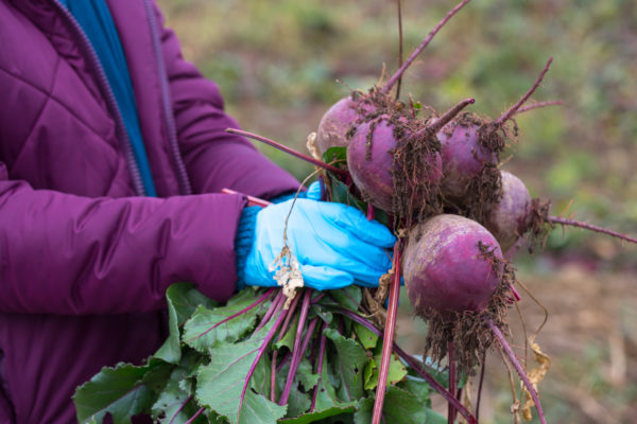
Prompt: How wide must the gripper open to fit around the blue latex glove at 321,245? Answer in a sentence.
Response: The real-world width of the blue latex glove at 321,245 is close to 8.2 cm.

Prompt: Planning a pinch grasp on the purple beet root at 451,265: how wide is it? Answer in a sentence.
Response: The true width of the purple beet root at 451,265 is 8.7 cm.

